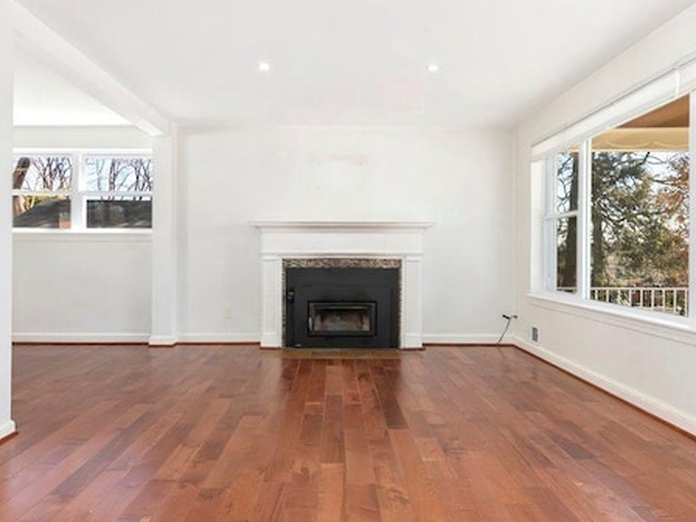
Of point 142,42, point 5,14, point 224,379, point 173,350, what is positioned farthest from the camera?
point 173,350

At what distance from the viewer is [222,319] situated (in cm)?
605

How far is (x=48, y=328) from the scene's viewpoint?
19.7 feet

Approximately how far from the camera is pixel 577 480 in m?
2.47

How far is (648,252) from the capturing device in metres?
3.90

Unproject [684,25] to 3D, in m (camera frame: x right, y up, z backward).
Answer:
(1.93, 1.35, -3.18)

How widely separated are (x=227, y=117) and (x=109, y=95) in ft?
4.73

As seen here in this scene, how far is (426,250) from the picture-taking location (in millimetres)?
6127

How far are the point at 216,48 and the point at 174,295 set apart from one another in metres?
2.98

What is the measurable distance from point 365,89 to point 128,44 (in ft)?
6.23

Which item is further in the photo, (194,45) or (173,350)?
(173,350)

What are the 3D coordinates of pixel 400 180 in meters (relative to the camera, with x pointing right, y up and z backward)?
(0.57, 0.89, -6.10)

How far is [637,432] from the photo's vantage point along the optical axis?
317 cm

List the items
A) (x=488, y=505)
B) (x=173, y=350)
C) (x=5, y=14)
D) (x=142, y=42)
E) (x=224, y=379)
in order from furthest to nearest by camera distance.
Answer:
1. (x=173, y=350)
2. (x=224, y=379)
3. (x=142, y=42)
4. (x=5, y=14)
5. (x=488, y=505)

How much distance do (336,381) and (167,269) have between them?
239cm

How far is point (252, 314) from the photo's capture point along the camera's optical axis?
606 cm

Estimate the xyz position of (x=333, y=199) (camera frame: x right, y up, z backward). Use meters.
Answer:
(-0.17, 0.68, -6.09)

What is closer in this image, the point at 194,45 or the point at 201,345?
the point at 194,45

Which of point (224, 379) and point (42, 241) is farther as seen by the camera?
point (42, 241)

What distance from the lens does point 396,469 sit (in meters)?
2.58

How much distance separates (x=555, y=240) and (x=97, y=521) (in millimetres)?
4599

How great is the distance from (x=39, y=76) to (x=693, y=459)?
5.10 metres

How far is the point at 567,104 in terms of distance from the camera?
4.73 metres
